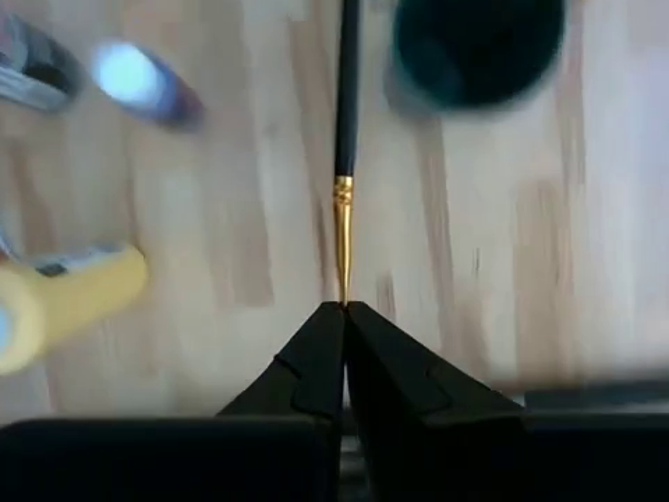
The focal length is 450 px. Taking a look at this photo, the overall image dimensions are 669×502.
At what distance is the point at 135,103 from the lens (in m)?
0.222

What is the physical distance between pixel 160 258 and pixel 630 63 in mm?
362

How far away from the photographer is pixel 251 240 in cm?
32.5

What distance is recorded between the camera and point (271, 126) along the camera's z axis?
0.317m

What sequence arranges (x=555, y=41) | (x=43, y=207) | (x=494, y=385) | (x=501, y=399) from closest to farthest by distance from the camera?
(x=501, y=399) → (x=555, y=41) → (x=43, y=207) → (x=494, y=385)

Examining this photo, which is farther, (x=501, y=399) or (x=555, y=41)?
(x=555, y=41)

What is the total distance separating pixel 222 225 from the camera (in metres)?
0.323

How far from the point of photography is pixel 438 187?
1.076ft

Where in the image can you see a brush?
[346, 154]

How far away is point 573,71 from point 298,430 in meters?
0.363

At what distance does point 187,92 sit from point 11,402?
268 mm

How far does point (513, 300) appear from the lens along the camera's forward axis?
34.0 cm

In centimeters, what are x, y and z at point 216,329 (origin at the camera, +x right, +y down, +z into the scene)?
(-8.8, 5.8, 33.1)

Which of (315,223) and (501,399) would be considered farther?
(315,223)

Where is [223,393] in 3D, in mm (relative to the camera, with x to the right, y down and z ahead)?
(-84, 108, 337)

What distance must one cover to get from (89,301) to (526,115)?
0.308 meters

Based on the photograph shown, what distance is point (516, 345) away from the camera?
34.4cm

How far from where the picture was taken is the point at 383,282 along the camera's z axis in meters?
0.334
